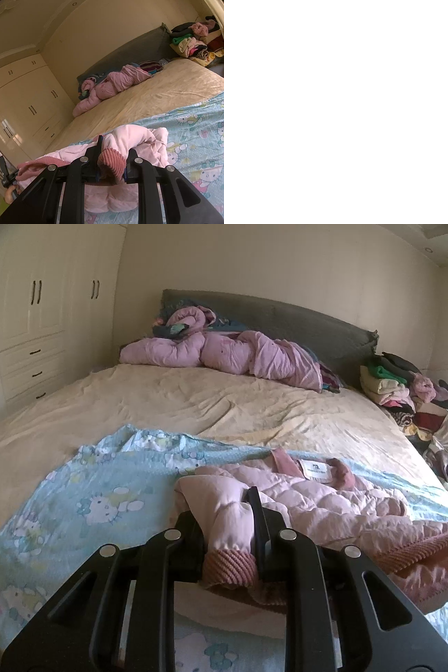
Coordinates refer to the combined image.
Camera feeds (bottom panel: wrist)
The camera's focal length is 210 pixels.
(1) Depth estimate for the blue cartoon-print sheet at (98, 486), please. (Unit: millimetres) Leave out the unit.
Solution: 389
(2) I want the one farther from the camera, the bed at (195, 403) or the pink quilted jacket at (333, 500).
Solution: bed
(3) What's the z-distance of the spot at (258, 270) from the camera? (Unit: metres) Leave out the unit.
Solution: 1.51
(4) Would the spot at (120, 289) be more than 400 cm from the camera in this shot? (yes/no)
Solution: no
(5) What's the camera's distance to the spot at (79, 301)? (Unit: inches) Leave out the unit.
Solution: 53
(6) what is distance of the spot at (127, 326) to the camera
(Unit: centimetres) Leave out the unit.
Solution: 202
